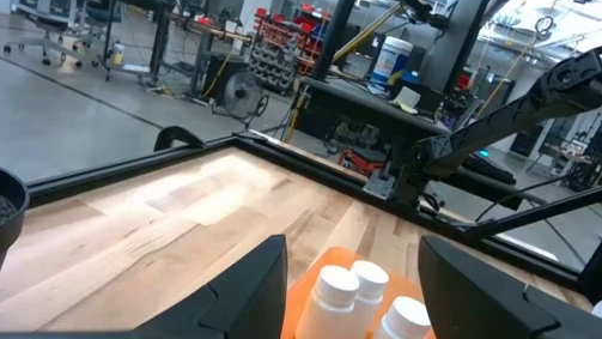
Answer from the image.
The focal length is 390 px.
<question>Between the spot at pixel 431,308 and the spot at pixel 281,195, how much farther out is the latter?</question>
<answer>558 millimeters</answer>
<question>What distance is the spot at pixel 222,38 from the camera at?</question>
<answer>4099 millimeters</answer>
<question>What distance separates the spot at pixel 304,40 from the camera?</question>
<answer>4059 millimeters</answer>
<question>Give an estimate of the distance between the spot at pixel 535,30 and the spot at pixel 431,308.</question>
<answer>5075 millimeters</answer>
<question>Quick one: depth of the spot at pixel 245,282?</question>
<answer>75 millimeters</answer>
